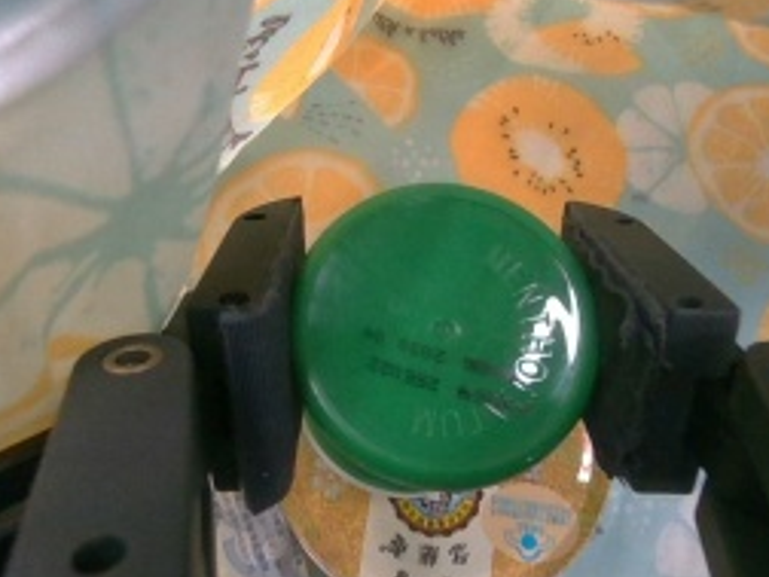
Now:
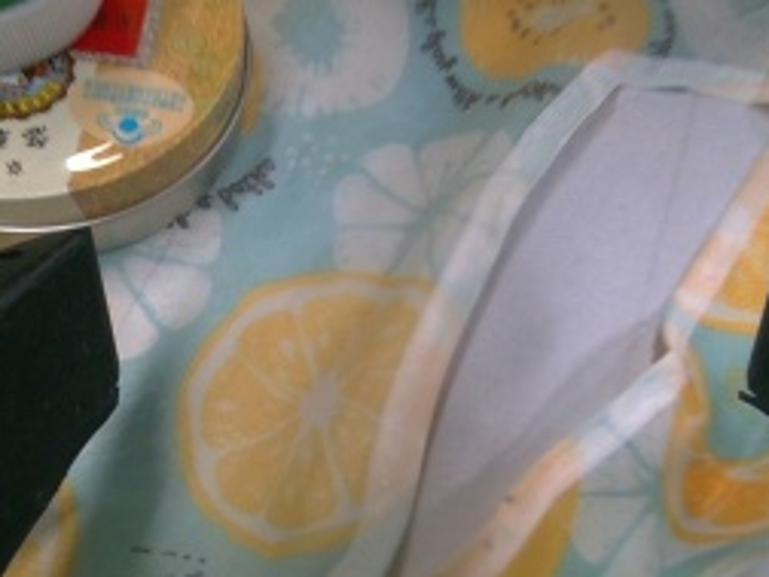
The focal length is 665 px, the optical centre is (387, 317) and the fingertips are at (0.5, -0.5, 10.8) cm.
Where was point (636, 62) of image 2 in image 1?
out of view
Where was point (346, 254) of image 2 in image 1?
out of view
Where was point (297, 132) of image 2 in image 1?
[620, 484]
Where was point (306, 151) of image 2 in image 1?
[628, 497]
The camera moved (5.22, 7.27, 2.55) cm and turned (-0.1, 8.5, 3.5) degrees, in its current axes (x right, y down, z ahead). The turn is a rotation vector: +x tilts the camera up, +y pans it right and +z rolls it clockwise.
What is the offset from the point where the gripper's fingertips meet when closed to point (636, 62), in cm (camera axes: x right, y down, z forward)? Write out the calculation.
In image 1: out of view, so can't triangulate
Estimated depth ≈ 15.5 cm
Right of the camera = (x − centre x) × depth ÷ focal length = (636 − 387) × 15.5 ÷ 665 = 5.8 cm
Down from the camera = (y − centre y) × depth ÷ focal length = (62 − 317) × 15.5 ÷ 665 = -5.9 cm
From the fingertips = (right, down, depth) − fingertips = (5.8, -5.9, 15.5) − (0.5, -0.5, 10.8) = (5.3, -5.4, 4.7) cm
Would closing now pinch that exact spot? no
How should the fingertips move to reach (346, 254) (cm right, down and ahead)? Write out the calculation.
In image 1: out of view, so can't triangulate
Estimated depth ≈ 12.9 cm
Right of the camera = (x − centre x) × depth ÷ focal length = (346 − 387) × 12.9 ÷ 665 = -0.8 cm
Down from the camera = (y − centre y) × depth ÷ focal length = (254 − 317) × 12.9 ÷ 665 = -1.2 cm
From the fingertips = (right, down, depth) − fingertips = (-0.8, -1.2, 12.9) − (0.5, -0.5, 10.8) = (-1.3, -0.7, 2.1) cm
Would closing now pinch that exact spot? no
